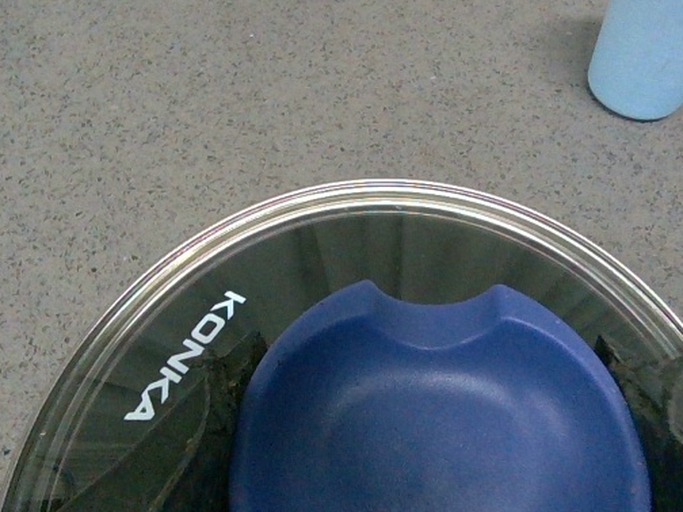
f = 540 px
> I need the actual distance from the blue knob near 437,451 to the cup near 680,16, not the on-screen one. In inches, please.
roughly 10.1 inches
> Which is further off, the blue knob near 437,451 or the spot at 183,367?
the spot at 183,367
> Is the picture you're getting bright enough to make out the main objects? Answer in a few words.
Yes, evenly lit and clear
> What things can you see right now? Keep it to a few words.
Transparent lid, dark blue part, light blue object, speckled surface
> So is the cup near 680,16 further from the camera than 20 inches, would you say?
nope
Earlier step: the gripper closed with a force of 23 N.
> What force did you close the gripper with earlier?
I closed the gripper with a force of 23 N.
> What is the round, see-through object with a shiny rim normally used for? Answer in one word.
Covering
